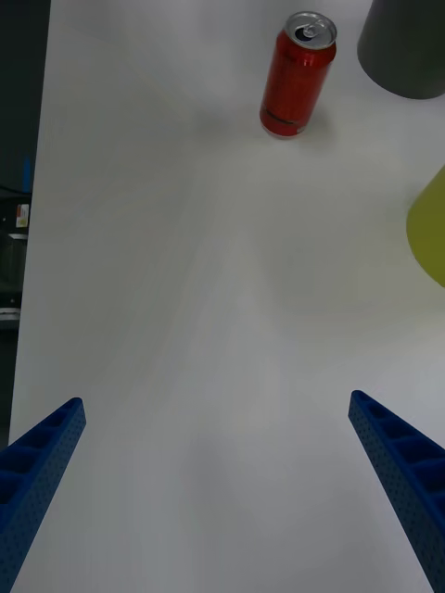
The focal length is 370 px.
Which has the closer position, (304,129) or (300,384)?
(300,384)

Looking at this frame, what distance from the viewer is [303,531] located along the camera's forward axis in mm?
336

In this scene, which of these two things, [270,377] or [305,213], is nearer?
[270,377]

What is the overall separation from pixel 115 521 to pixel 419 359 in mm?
348

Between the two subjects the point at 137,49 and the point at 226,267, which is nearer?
the point at 226,267

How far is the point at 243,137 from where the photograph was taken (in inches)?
18.74

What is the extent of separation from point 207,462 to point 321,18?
1.548 feet

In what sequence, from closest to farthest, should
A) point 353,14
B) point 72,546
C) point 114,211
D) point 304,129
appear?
point 72,546 → point 114,211 → point 304,129 → point 353,14

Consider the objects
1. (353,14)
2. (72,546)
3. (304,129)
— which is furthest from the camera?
(353,14)

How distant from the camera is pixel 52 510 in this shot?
315mm

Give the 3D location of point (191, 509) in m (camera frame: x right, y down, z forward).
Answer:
(-0.025, 0.192, 0.330)

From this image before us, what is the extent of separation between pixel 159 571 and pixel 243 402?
0.529 ft

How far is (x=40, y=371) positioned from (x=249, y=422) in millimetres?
211

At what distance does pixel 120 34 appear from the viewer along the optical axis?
51.1 cm

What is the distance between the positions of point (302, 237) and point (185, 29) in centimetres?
36.7

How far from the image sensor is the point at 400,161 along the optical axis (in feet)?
1.60

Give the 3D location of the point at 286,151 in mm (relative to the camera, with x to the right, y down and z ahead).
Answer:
(88, -194, 476)

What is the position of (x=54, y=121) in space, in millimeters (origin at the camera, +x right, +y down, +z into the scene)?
(-206, -223, 453)

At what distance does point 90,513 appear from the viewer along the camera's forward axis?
1.042 ft

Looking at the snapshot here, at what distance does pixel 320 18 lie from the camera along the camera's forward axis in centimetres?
38.3

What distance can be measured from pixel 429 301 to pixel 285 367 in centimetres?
19.4

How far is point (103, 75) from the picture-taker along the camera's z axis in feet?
1.59

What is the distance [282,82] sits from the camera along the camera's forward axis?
1.338 ft
